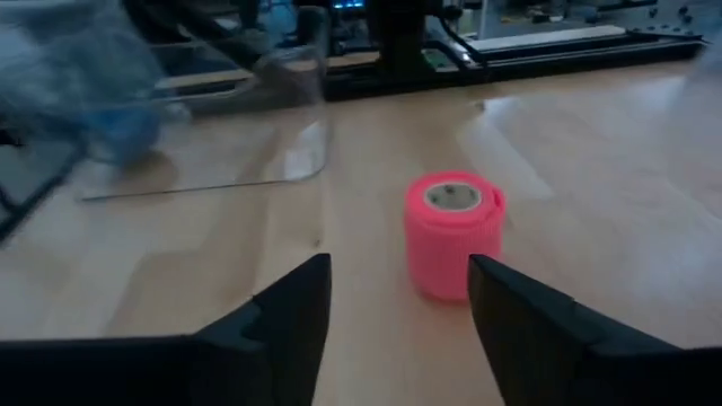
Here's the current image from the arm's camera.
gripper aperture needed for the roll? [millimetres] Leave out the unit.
48
